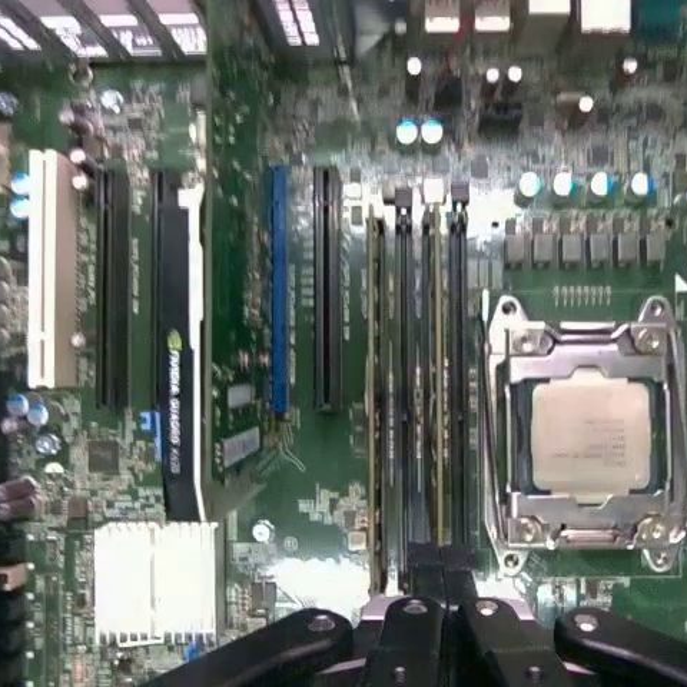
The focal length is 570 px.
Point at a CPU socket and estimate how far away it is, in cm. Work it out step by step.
Position in the image: (586, 447)
Edges: (588, 322), (588, 547)
Span in the image = 547 - 322 = 225 px
Actual span ~ 8.3 cm
Distance = focal length * actual span / span in the image = 570 * 8.3 / 225 = 21.0 cm
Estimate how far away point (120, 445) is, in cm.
21.4
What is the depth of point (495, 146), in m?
0.215
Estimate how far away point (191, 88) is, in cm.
21.8
